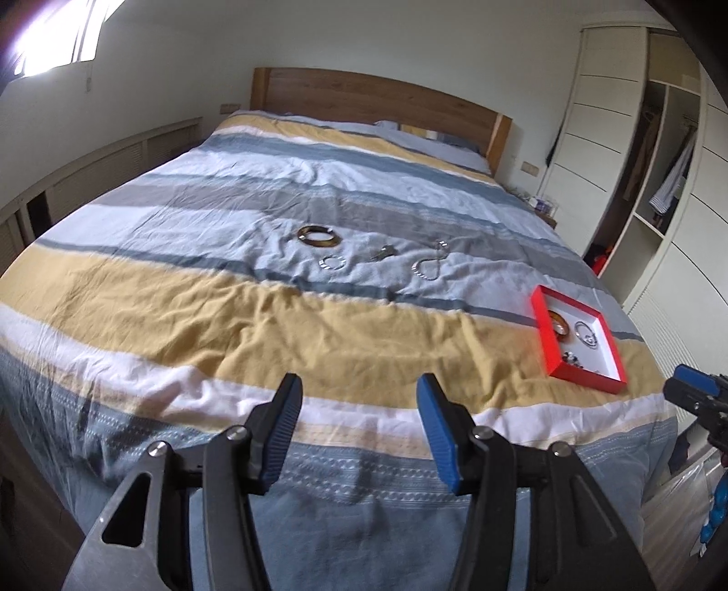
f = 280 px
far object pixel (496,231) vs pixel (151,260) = pixel (496,231)
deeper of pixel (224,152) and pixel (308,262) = pixel (224,152)
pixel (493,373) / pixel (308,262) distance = 32.1 cm
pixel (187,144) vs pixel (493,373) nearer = pixel (493,373)
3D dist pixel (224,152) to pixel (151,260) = 82.0 cm
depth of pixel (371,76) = 139.0 cm
